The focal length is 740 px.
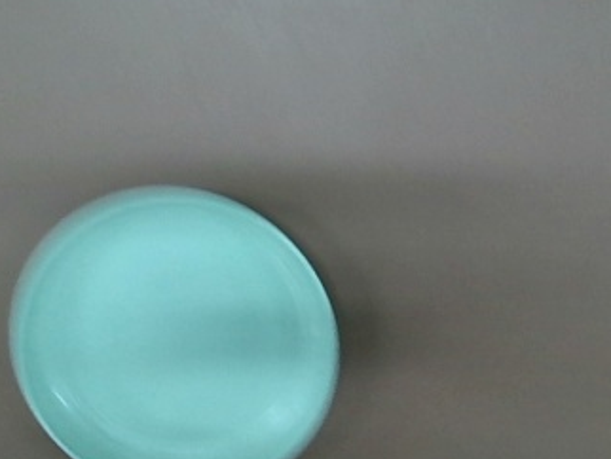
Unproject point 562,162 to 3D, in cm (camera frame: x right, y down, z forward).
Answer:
(15.8, -4.1, 45.3)

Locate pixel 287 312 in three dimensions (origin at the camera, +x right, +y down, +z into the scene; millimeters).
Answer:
(-11, 52, 462)

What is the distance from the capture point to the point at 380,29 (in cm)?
43.7

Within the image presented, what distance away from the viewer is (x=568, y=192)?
1.497ft

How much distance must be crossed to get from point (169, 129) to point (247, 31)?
7.6cm

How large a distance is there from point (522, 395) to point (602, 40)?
228mm

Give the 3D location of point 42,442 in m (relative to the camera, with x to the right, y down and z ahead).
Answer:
(-0.176, 0.143, 0.489)

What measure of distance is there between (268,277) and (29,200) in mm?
157

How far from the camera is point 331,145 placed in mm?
450

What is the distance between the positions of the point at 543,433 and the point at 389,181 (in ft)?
0.65

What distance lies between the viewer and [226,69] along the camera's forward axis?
441 millimetres

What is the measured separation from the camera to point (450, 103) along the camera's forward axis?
445 millimetres

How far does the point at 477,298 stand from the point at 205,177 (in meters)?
0.19

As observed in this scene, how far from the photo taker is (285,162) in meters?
0.45

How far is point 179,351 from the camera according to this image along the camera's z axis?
0.47 metres

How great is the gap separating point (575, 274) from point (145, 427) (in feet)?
0.97

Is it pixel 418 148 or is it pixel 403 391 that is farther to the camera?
pixel 403 391

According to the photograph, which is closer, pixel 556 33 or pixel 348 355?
pixel 556 33

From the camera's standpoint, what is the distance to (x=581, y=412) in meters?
0.48

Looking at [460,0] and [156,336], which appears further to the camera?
[156,336]

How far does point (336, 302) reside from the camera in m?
0.47
